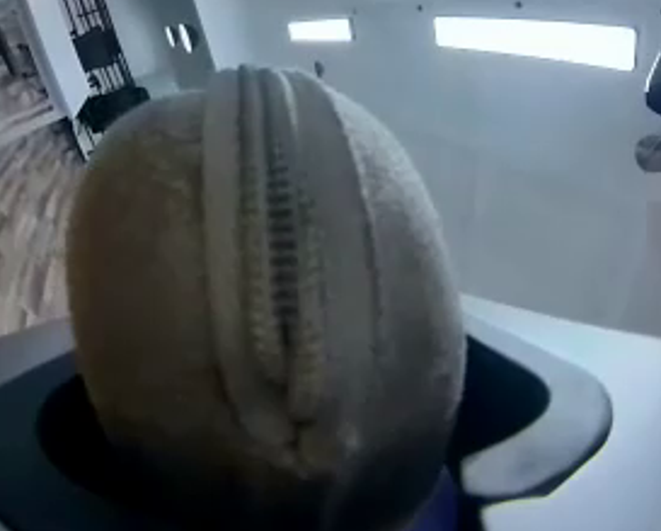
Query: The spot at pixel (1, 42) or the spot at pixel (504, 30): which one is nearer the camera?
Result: The spot at pixel (1, 42).
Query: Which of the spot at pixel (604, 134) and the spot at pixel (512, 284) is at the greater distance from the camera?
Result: The spot at pixel (512, 284).
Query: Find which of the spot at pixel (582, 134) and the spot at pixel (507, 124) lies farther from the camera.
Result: The spot at pixel (507, 124).
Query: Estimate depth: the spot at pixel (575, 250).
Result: 3.05 m.
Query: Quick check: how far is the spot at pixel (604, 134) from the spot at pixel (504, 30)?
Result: 1.23 m.
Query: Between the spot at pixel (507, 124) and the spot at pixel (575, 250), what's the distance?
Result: 1.28 m.
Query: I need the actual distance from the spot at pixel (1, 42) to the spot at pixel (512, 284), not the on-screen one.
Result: 4.71 m.
